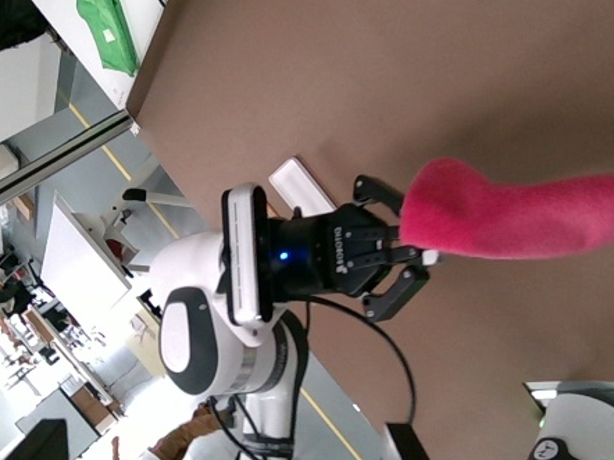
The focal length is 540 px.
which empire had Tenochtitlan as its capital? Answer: The Aztec Empire
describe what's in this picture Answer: A white robot arm with a black gripper holds a pinkish-red fuzzy item over a brown tabletop, with a cluttered lab or workshop in the background.
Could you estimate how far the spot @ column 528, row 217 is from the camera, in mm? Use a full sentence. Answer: In camera coordinates, the spot @ column 528, row 217 has a depth of 451 millimeters.
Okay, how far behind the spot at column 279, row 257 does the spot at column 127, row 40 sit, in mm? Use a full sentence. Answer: The offset in depth of the spot at column 127, row 40 relative to the spot at column 279, row 257 is 681 millimeters.
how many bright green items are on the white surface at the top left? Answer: There is one bright green item there.
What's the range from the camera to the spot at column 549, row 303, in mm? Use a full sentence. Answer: The depth of the spot at column 549, row 303 is 832 millimeters.
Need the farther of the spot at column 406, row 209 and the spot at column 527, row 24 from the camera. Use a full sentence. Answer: In terms of distance to the camera, between the spot at column 406, row 209 and the spot at column 527, row 24 the larger belongs to the spot at column 527, row 24.
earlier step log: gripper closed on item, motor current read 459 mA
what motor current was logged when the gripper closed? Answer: The logged motor current was 459 mA.
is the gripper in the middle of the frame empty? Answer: No, it's not empty.
